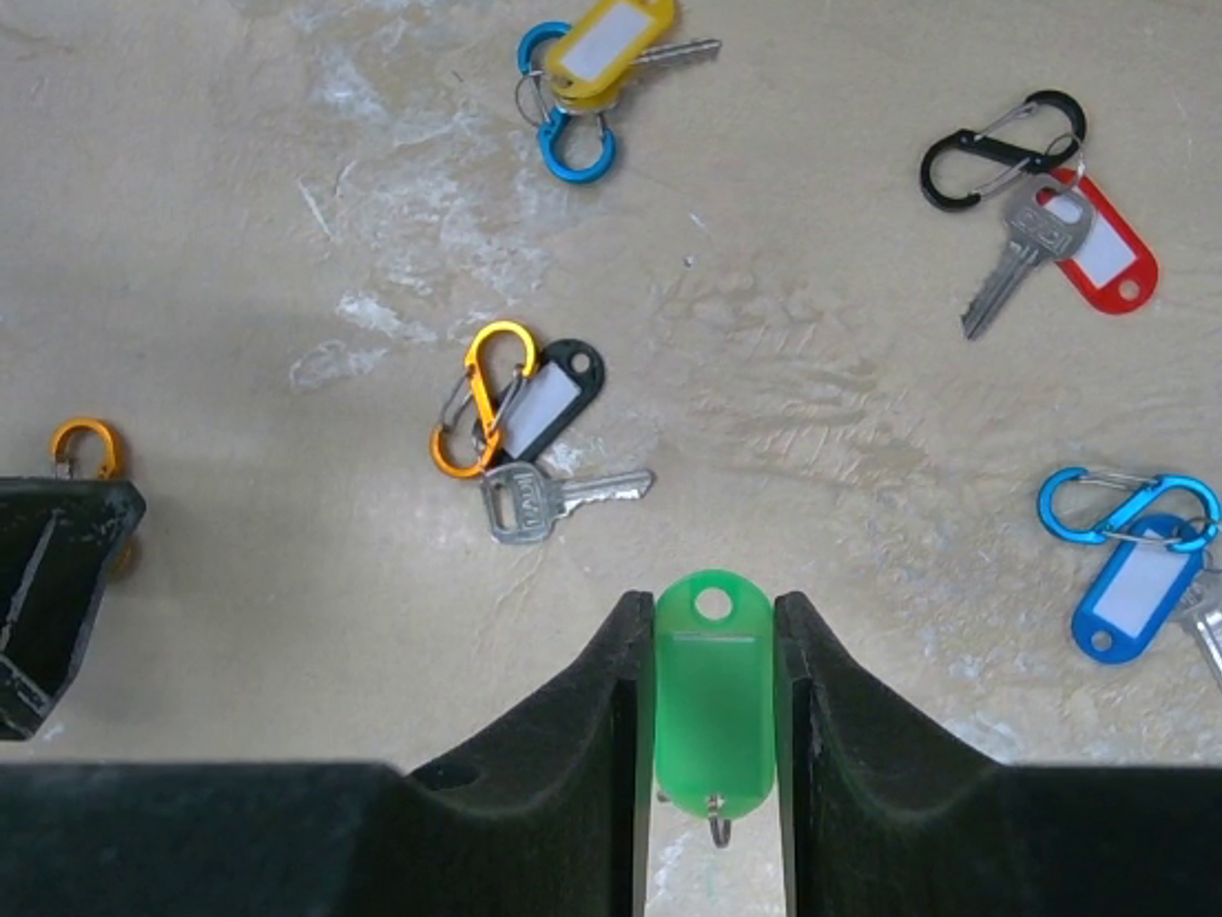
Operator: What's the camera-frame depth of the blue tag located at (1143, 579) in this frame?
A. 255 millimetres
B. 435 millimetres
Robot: A.
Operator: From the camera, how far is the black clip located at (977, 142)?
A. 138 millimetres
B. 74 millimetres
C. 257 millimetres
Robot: C.
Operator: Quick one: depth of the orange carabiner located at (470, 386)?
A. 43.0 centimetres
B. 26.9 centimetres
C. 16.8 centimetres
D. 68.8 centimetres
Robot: B.
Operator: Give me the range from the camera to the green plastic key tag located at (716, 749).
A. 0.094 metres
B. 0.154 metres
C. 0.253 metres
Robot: B.
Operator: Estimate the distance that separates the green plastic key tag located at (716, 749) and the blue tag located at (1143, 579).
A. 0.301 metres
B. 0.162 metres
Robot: B.
